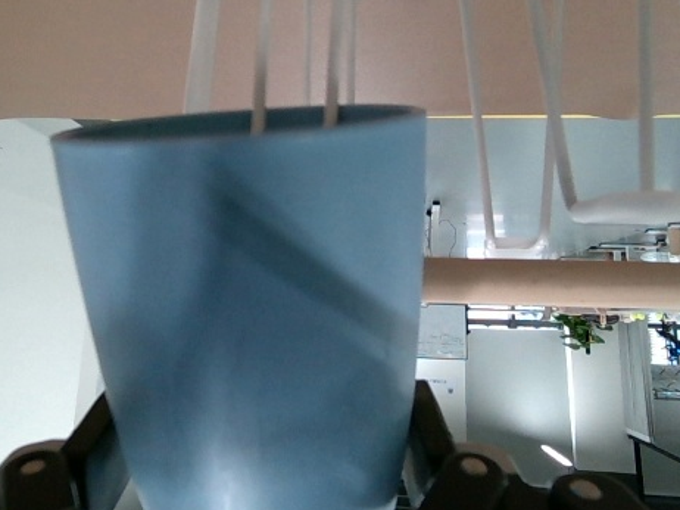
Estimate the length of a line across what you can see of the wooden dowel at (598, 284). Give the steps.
Real size ≈ 1.3 cm
Edges: (598, 308), (599, 261)
Size in the image = sqrt((599 - 598)^2 + (308 - 261)^2) = 47 px
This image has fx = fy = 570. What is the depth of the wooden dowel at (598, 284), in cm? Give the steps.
Distance from the camera = focal length * real size / size in the image = 570 * 1.3 / 47 = 15.8 cm
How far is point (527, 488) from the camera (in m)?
0.111
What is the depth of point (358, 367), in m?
0.099
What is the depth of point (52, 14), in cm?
35.2
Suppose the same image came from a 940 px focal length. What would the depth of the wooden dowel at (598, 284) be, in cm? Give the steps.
Distance from the camera = focal length * real size / size in the image = 940 * 1.3 / 47 = 26.0 cm
